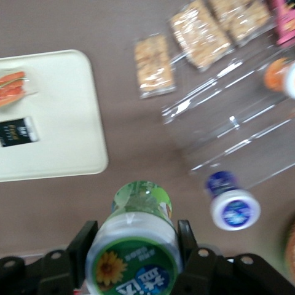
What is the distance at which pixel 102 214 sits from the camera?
1.949ft

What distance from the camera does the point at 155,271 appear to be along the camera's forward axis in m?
0.124

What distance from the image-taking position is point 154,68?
1.403 feet

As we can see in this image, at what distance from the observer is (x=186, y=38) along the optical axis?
0.424 meters

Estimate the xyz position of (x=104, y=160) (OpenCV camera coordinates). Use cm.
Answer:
(-9.8, 3.0, 54.0)

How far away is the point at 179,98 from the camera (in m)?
0.488

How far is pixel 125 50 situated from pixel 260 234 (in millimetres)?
546

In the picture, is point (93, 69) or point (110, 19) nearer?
point (110, 19)

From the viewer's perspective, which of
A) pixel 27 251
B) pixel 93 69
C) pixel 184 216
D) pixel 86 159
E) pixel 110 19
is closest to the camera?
pixel 110 19

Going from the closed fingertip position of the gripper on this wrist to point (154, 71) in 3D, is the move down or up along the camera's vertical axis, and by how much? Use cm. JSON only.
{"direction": "up", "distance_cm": 19.1}

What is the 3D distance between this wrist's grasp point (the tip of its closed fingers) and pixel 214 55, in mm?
357

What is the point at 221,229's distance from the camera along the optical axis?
594 mm

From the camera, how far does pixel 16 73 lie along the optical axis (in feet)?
1.535

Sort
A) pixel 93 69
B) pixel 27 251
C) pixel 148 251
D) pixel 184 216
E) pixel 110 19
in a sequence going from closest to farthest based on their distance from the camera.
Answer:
pixel 148 251
pixel 110 19
pixel 93 69
pixel 184 216
pixel 27 251

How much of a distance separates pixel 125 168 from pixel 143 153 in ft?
0.179

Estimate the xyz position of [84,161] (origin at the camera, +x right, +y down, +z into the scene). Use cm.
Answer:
(-14.4, 3.3, 54.5)

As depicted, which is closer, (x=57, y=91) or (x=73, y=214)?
(x=57, y=91)

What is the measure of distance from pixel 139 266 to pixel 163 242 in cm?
1.9

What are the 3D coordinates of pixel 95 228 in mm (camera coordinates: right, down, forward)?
(-31, 48, 142)

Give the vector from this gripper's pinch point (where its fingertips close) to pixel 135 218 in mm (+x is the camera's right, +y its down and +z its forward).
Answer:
(-1, -14, -25)

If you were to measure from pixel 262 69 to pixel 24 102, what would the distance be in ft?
1.622

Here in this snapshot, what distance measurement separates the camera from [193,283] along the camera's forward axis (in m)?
0.078

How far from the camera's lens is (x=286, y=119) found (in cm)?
49.0

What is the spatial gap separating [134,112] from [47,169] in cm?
24.8

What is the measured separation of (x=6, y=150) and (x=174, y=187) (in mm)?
396

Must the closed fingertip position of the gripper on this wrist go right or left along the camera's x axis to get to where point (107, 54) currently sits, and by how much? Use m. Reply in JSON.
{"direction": "left", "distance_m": 0.073}
